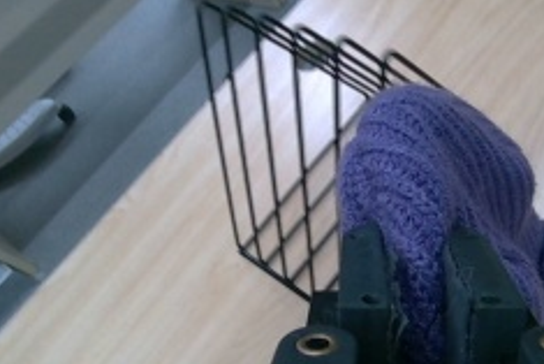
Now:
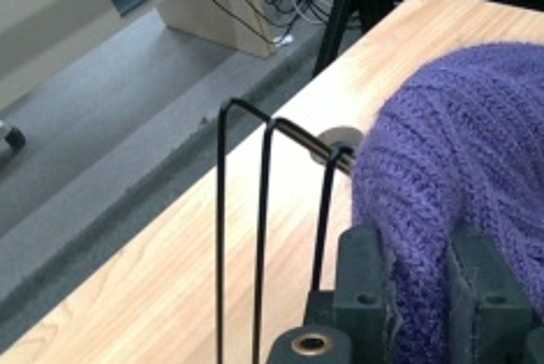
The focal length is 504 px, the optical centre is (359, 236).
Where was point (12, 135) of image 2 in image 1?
[63, 112]
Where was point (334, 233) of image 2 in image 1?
[314, 118]
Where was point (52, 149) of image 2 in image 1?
[98, 119]
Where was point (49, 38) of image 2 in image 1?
[82, 14]
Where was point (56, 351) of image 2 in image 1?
[127, 226]
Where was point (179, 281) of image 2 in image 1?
[206, 169]
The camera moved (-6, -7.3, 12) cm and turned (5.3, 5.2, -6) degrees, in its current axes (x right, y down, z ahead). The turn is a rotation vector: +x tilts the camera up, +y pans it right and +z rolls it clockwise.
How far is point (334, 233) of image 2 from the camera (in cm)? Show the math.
Same point in image 1: (314, 118)
Lens distortion: small
Corrected for the turn = (314, 118) rotated by (-5.3, -5.2, 6) degrees = (279, 159)
Parallax in y = 159 - 233 = -74 px
Pixels from centre = 159 - 236 = -77 px
Depth = (focal length · move down - pixels from centre · move ahead) / parallax = (504 · (-7.3) - (-77) · 12) / (-74) = (-3679.2 - (-924)) / (-74) = -2755.2 / (-74) = 37.2 cm
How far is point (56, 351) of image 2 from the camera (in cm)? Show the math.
Same point in image 1: (127, 226)
Lens distortion: small
Corrected for the turn = (127, 226) rotated by (-5.3, -5.2, 6) degrees = (69, 245)
Parallax in y = 245 - 351 = -106 px
Pixels from centre = 245 - 236 = 9 px
Depth = (focal length · move down - pixels from centre · move ahead) / parallax = (504 · (-7.3) - 9 · 12) / (-106) = (-3679.2 - 108) / (-106) = -3787.2 / (-106) = 35.7 cm
